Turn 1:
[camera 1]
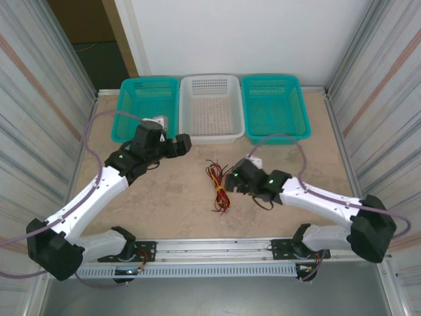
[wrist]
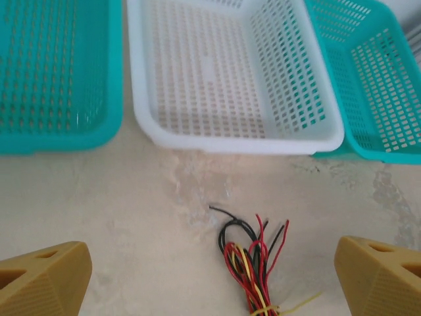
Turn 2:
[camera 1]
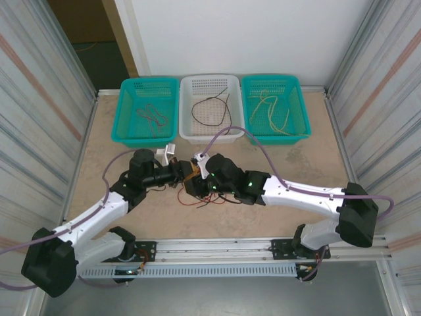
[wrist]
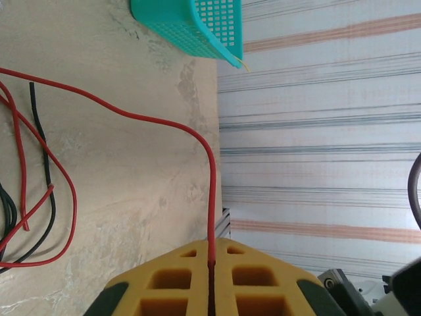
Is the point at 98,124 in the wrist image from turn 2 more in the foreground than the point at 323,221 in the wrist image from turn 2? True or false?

true

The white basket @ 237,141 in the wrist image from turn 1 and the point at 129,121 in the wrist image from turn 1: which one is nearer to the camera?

white basket @ 237,141 in the wrist image from turn 1

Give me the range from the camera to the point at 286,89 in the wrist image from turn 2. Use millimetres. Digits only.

710

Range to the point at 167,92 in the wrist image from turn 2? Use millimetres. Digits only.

439

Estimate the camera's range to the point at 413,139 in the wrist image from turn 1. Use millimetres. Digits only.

473

